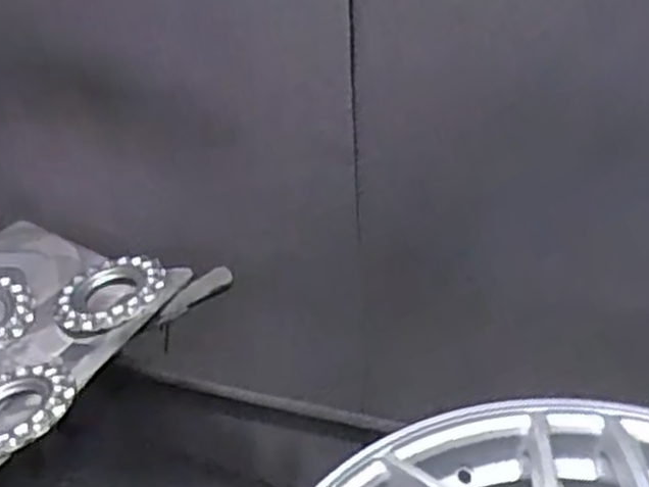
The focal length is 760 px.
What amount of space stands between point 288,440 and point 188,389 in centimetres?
22.4

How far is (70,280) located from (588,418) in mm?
800

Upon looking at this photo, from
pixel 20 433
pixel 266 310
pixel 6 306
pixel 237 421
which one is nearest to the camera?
pixel 20 433

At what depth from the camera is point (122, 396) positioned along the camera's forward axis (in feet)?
4.986

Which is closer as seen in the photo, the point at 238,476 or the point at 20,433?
the point at 20,433

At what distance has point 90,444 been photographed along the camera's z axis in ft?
5.068

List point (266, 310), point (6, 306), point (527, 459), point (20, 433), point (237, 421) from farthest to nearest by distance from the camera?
point (237, 421) > point (266, 310) > point (6, 306) > point (20, 433) > point (527, 459)

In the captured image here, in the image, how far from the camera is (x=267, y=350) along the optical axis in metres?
1.415

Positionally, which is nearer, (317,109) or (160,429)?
(317,109)

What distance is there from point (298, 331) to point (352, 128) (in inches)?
17.29

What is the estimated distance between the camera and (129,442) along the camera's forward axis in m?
1.552

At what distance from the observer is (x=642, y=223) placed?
1176 millimetres

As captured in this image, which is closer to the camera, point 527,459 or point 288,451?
point 527,459

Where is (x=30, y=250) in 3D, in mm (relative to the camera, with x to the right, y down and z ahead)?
(-471, 11, 1184)

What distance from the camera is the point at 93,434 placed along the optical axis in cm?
154.2

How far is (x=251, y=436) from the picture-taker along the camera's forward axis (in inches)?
60.03

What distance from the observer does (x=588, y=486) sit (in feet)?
1.890

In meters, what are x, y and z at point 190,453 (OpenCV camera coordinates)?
(-0.280, 0.438, 1.562)

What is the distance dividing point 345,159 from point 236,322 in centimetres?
38.8

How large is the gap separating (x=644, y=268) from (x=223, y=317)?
708 millimetres

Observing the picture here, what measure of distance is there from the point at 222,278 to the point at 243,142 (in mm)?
201

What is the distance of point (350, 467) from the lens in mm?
537

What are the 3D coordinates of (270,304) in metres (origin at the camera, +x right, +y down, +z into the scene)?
(-0.096, 0.109, 1.349)
